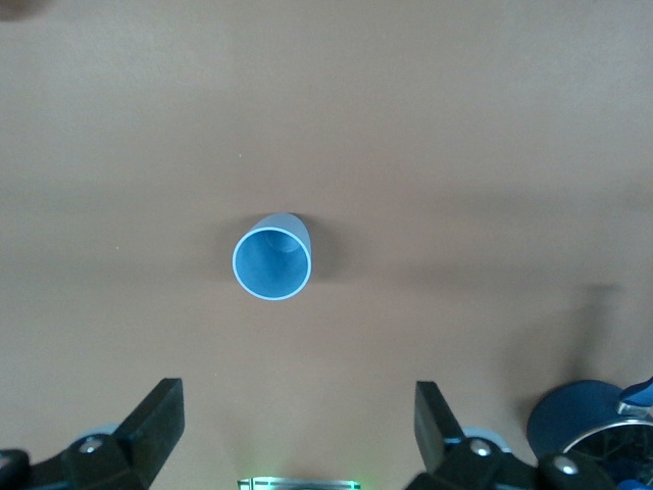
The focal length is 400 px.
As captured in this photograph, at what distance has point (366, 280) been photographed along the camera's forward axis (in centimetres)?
51.1

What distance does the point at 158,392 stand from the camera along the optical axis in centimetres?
13.6

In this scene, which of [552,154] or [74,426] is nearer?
[552,154]

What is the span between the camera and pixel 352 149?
0.46m

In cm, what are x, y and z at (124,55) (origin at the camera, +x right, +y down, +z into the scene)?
(-22.3, -20.8, 42.7)

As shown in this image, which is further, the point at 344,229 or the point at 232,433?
the point at 232,433

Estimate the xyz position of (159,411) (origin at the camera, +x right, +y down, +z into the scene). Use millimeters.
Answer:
(-56, 54, 128)

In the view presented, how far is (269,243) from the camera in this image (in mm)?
493

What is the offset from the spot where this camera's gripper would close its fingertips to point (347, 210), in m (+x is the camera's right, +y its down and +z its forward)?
(0.033, -0.103, 0.316)

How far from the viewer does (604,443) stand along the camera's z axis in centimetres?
48.4

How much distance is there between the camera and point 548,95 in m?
0.43

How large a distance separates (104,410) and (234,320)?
0.27 m

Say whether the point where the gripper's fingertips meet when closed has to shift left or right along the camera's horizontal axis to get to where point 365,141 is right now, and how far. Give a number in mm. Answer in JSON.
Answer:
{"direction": "right", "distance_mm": 53}

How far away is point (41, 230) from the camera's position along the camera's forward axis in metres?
0.50

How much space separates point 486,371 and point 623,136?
0.34 meters

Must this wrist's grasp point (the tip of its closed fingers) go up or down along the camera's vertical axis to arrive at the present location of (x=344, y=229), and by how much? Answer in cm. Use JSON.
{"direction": "up", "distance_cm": 8.1}

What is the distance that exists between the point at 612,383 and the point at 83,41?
0.80 m

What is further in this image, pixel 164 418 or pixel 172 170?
pixel 172 170

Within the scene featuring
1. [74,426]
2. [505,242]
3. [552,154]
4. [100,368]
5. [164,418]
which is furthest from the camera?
[74,426]

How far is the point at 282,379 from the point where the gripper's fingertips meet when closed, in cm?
42.7

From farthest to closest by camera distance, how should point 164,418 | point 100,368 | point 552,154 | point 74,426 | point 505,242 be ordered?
point 74,426 > point 100,368 > point 505,242 > point 552,154 > point 164,418

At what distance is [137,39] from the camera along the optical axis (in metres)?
0.42

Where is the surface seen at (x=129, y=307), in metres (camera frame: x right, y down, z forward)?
(-0.271, 0.083, 0.532)

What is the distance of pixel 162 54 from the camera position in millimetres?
426

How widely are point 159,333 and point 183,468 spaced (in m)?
0.25

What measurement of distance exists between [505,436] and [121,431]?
0.63 metres

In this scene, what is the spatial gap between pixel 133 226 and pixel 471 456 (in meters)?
0.49
